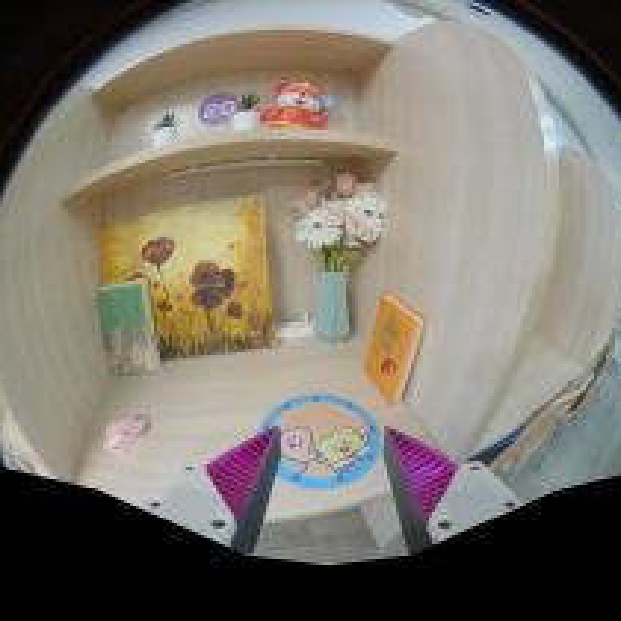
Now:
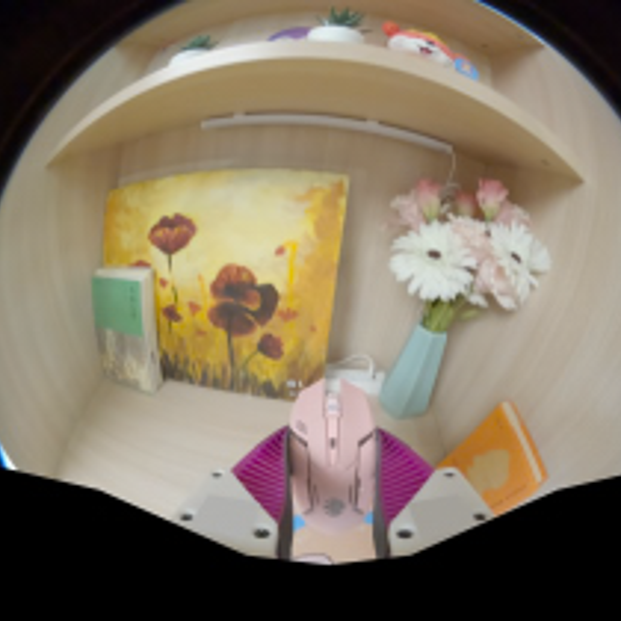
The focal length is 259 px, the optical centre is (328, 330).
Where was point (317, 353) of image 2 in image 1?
[266, 306]
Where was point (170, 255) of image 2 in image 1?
[158, 265]
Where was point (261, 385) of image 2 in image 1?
[233, 341]
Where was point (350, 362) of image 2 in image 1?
[291, 317]
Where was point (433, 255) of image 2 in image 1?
[317, 225]
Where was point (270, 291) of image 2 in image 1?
[229, 273]
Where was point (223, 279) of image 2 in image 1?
[198, 272]
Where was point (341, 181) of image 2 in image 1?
[259, 199]
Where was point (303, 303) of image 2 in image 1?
[250, 276]
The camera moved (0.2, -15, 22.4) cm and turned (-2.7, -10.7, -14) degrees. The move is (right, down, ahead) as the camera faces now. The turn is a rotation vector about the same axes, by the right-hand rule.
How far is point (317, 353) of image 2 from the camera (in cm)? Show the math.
Match in image 1: (266, 306)
Lens distortion: small
Corrected for the turn = (266, 306) rotated by (2.7, 10.7, 14) degrees = (324, 286)
Disparity in y = 286 − 353 = -67 px
Pixels from centre = 286 − 330 = -44 px
Depth = (focal length × move down − pixels from centre × move ahead) ÷ disparity = (259 × (-15) − (-44) × 22.4) ÷ (-67) = (-3885 − (-985.6)) ÷ (-67) = -2899.4 ÷ (-67) = 43.3 cm
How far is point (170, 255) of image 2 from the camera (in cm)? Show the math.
Match in image 1: (158, 265)
Lens distortion: too large to triangulate
Estimated depth ≈ 37.1 cm
